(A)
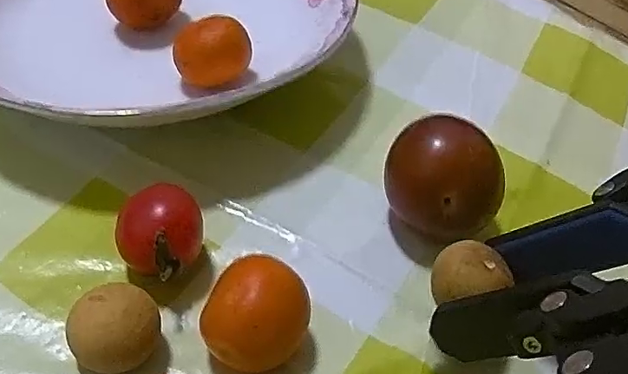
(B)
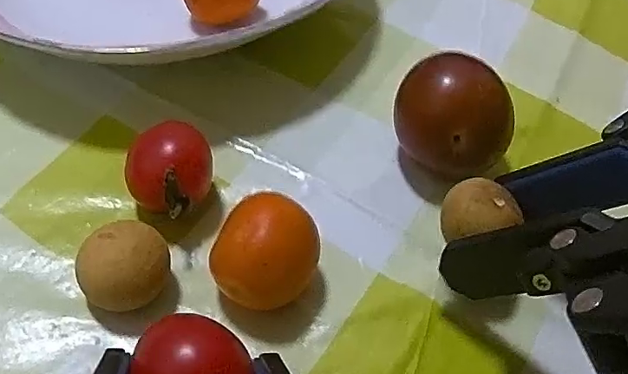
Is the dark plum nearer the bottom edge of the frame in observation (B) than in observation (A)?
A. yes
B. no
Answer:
B.
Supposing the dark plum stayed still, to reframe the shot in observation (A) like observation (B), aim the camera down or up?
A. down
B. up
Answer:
A.
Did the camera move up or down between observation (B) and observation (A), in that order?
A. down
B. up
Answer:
B.
